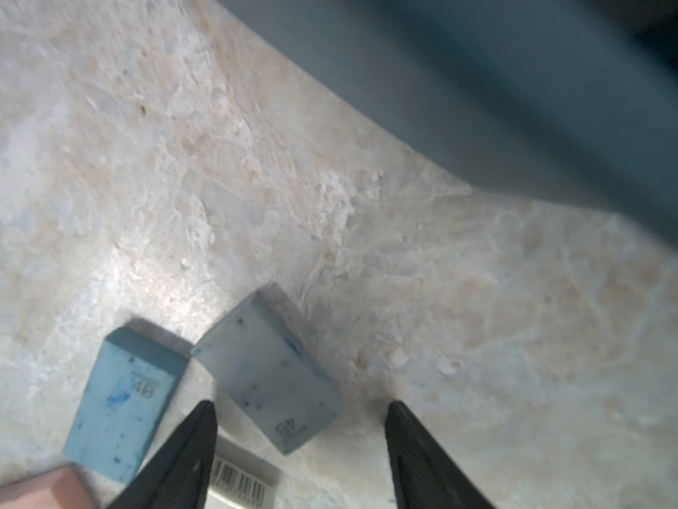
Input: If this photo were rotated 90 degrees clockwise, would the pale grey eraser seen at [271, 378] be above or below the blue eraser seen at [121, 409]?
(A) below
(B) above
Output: A
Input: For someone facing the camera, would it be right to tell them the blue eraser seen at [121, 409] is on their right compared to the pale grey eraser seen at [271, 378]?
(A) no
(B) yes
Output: B
